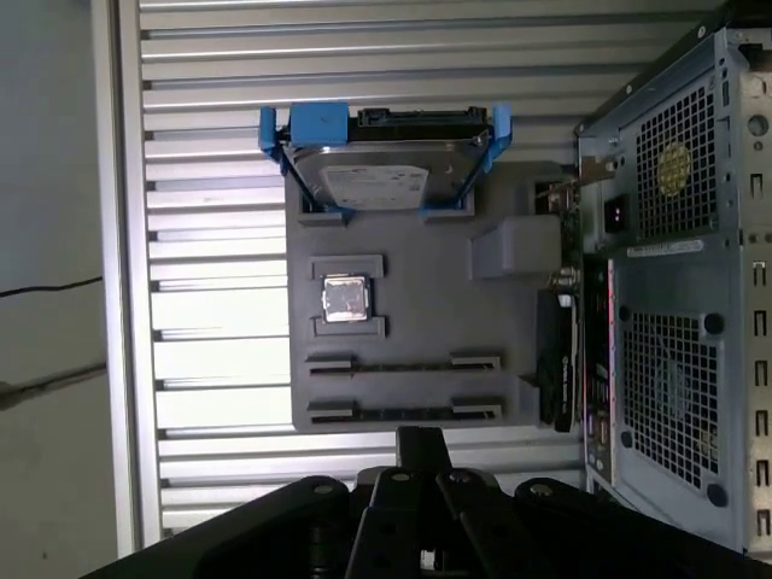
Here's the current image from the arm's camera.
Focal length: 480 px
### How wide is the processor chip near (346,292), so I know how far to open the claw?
34 mm

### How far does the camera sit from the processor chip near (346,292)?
357 mm

